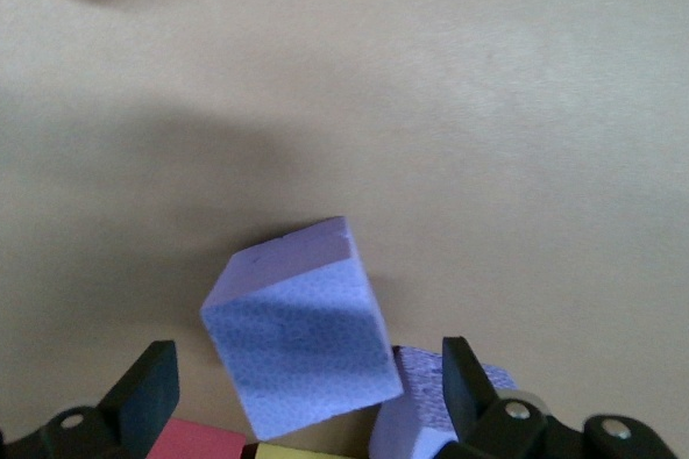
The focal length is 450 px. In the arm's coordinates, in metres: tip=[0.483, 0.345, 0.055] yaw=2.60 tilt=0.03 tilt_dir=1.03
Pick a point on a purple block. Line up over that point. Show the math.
Purple block: at (296, 325)
Going straight down, the gripper lands at: (311, 345)
Offset right in the image ≈ -0.005 m
Offset up in the image ≈ 0.009 m
Image right, in the arm's axes = (cos(yaw), sin(yaw)) = (cos(2.60), sin(2.60)) = (-0.857, 0.516)
Image up, in the arm's axes = (-sin(yaw), cos(yaw)) = (-0.516, -0.857)
Move = offset right × image right + offset up × image up = -0.005 × (-0.857, 0.516) + 0.009 × (-0.516, -0.857) = (0.000, -0.010) m
New position = tip + move = (0.483, 0.345) + (0.000, -0.010) = (0.483, 0.335) m
Length of the move = √(0.000² + (-0.010)²) = 0.010 m
Lined up before the move (within 0.02 m)? 0.010 < 0.02, so yes
